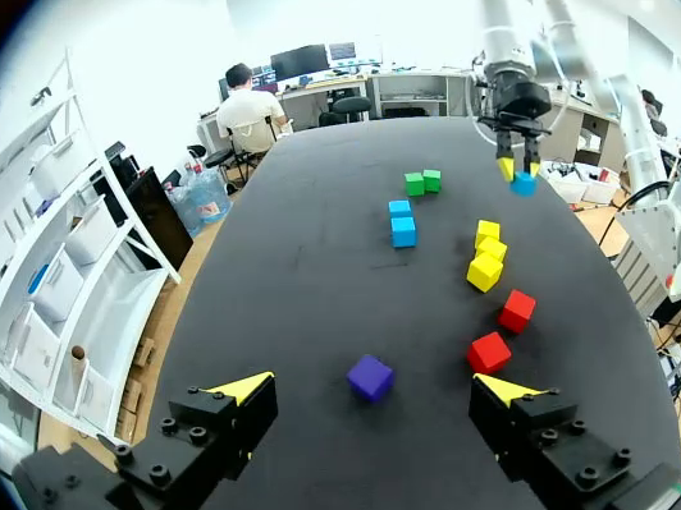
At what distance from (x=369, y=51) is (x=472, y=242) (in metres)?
2.842

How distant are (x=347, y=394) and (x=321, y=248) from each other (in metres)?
0.218

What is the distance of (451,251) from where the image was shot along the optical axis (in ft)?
1.140

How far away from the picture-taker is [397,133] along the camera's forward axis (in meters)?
0.706

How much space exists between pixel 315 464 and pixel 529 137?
1.729 ft

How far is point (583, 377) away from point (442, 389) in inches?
6.58

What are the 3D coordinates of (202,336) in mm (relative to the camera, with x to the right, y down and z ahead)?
(-188, 104, 318)

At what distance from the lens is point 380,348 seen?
0.266m

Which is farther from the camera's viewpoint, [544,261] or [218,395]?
[544,261]

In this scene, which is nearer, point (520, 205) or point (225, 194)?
point (520, 205)

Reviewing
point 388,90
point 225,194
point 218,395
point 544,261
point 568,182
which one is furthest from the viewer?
point 388,90

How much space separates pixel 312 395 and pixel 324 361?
4.0cm

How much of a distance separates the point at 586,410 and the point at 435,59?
3139mm

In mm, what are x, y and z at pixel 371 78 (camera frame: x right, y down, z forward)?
(254, -1773, 2265)

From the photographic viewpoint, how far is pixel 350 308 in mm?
311

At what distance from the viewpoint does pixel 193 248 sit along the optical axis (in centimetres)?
188.3

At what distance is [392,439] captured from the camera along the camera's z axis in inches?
7.68

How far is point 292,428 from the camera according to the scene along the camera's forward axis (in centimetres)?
21.8

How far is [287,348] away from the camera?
0.286 m

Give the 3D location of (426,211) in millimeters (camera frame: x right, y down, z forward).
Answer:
(139, -73, 420)

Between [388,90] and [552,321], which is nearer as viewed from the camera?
[552,321]

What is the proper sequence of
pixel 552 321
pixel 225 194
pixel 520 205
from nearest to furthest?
pixel 552 321, pixel 520 205, pixel 225 194

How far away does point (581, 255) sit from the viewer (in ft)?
0.958
